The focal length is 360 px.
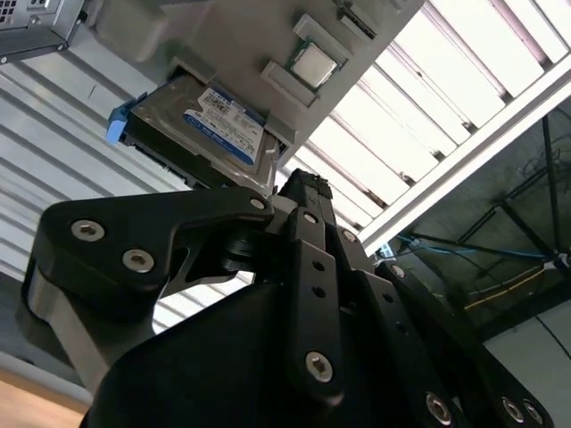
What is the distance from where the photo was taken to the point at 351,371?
0.07 meters

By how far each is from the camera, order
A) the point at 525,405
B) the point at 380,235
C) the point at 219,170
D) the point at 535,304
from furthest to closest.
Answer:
the point at 535,304 → the point at 380,235 → the point at 219,170 → the point at 525,405

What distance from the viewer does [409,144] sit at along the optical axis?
0.37 meters

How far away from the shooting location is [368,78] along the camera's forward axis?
0.34 meters

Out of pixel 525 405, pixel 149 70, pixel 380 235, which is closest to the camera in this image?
pixel 525 405

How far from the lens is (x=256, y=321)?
0.08m

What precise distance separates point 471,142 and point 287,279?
34.6cm

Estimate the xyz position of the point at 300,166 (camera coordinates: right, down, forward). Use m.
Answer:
(0.018, -0.050, 0.388)

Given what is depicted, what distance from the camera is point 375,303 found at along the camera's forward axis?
0.09m

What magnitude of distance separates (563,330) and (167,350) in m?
1.98

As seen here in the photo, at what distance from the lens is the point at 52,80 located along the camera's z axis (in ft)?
1.15

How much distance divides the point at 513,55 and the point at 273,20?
220 millimetres

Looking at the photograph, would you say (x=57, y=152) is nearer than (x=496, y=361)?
No

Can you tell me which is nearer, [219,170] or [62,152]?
[219,170]

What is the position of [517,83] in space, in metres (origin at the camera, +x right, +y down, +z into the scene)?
(0.220, -0.122, 0.331)

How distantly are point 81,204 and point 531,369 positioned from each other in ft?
6.53

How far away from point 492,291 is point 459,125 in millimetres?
1432

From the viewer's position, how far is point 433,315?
102mm

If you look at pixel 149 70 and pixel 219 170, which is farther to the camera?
pixel 149 70

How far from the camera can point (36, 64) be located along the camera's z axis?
34.1 cm

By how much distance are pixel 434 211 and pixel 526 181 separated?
0.33 meters

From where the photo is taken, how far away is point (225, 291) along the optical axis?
19.32 inches

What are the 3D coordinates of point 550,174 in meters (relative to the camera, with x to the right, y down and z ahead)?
(0.865, -0.124, 1.137)
